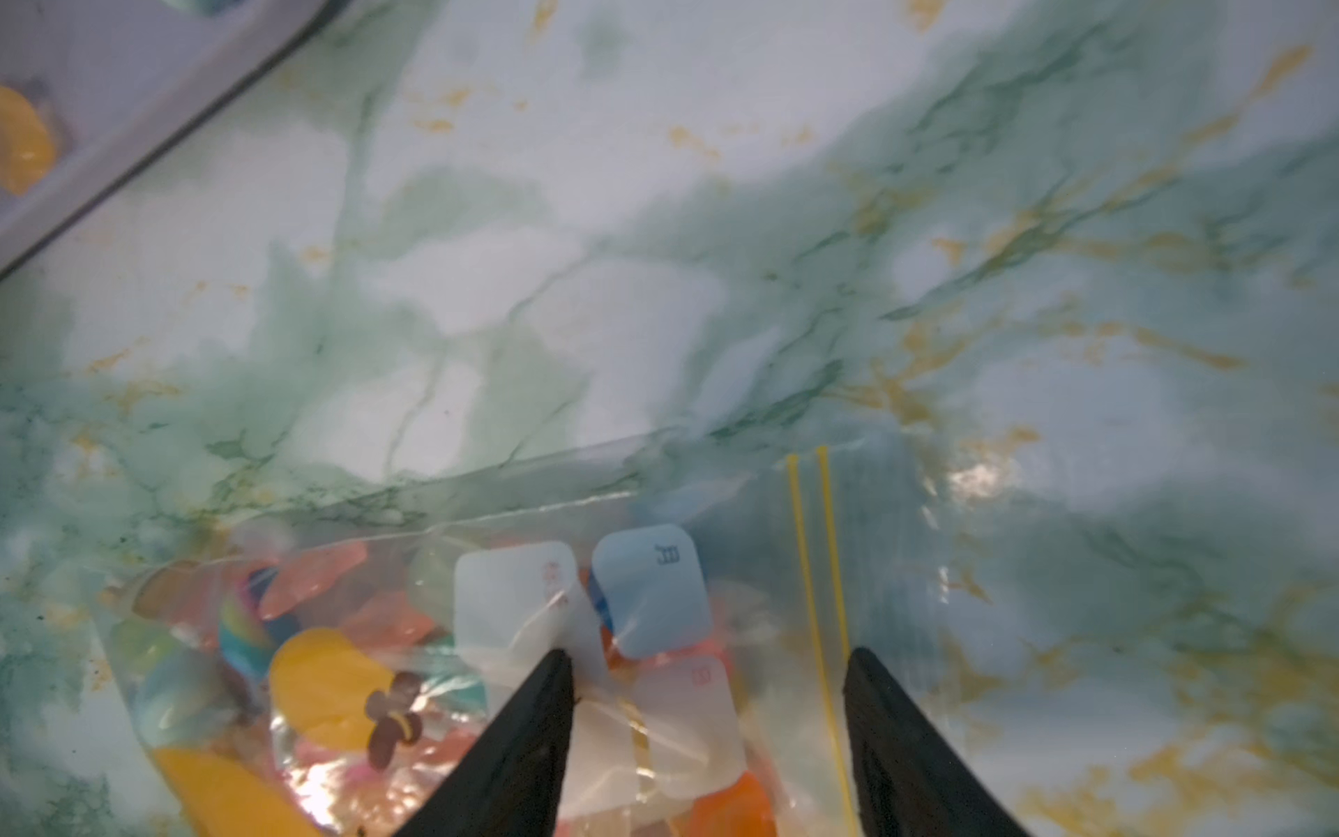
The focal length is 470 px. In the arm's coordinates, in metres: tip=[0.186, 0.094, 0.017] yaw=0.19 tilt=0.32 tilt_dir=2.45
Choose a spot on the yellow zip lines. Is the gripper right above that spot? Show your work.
Yellow zip lines: pixel (819, 579)
Spot straight below the gripper: (707, 642)
Offset right in the image: about 0.023 m
Offset up in the image: about 0.018 m
Image right, in the arm's axes = (cos(yaw), sin(yaw)) = (cos(0.19), sin(0.19)) = (0.982, 0.189)
Image up, in the arm's axes = (-sin(yaw), cos(yaw)) = (-0.189, 0.982)
Move = offset right * image right + offset up * image up = 0.023 * (0.982, 0.189) + 0.018 * (-0.189, 0.982) = (0.019, 0.022) m
Goal = tip + move = (0.186, 0.094) + (0.019, 0.022) = (0.205, 0.116) m
Length of the move = sqrt(0.019^2 + 0.022^2) = 0.029 m
Lined up (within 0.02 m)? 0.029 >= 0.02, so no
